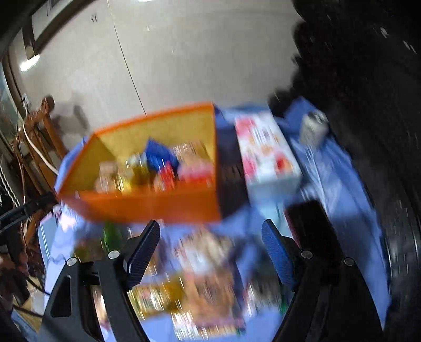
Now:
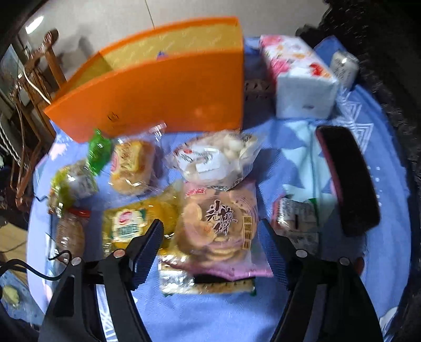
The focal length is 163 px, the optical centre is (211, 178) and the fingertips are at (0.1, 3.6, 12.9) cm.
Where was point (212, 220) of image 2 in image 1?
[205, 296]
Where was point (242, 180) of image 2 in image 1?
[222, 268]
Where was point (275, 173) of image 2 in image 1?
[248, 253]
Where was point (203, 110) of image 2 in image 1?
[190, 212]
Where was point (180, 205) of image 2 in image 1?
[184, 287]
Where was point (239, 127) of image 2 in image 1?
[220, 219]
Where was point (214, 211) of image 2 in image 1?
[206, 290]
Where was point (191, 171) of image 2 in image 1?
[187, 265]
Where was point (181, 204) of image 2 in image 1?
[184, 286]
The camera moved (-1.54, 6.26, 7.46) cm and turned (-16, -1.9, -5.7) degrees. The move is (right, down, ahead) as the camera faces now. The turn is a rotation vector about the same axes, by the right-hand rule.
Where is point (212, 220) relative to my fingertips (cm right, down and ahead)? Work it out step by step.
Match in image 1: (205, 296)
Lens distortion: too large to triangulate
Estimated depth ≈ 12.9 cm
Right of the camera = (x - centre x) × depth / focal length = (212 - 211) × 12.9 / 163 = 0.1 cm
Down from the camera = (y - centre y) × depth / focal length = (220 - 178) × 12.9 / 163 = 3.3 cm
Offset = (right, down, depth) - fingertips = (0.1, 3.3, 12.9) - (0.1, 3.6, 12.9) = (0.0, -0.3, 0.0) cm
Between the fingers? yes
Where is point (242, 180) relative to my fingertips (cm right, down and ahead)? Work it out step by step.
Match in image 1: (222, 268)
Lens distortion: too large to triangulate
Estimated depth ≈ 16.5 cm
Right of the camera = (x - centre x) × depth / focal length = (242 - 211) × 16.5 / 163 = 3.1 cm
Down from the camera = (y - centre y) × depth / focal length = (180 - 178) × 16.5 / 163 = 0.2 cm
Offset = (right, down, depth) - fingertips = (3.1, 0.2, 16.5) - (0.1, 3.6, 12.9) = (3.0, -3.4, 3.6) cm
Between the fingers? no
